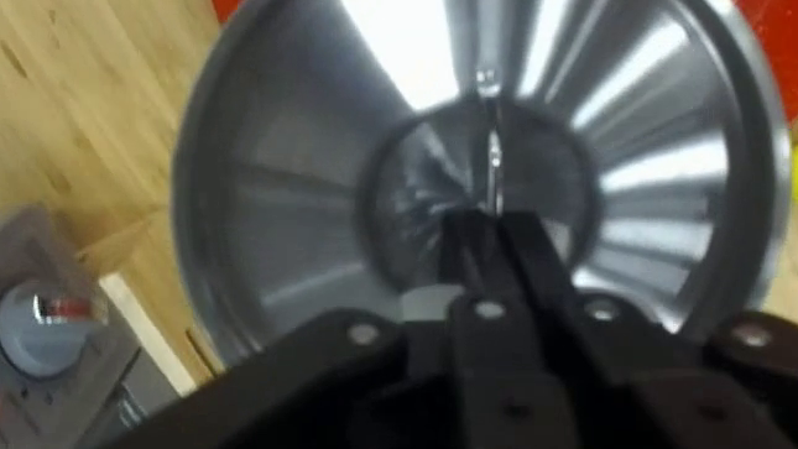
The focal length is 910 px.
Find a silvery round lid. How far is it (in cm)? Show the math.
Location: (488, 57)
Endpoints: (181, 134), (778, 100)
Span in pixels = √((778 - 181)² + (134 - 100)²) = 598 px
Actual span ≈ 11.7 cm
Distance from the camera = focal length · actual span / span in pixels = 910 · 11.7 / 598 = 17.8 cm
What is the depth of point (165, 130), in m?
0.42
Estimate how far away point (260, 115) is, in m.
0.18
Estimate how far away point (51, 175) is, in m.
0.44
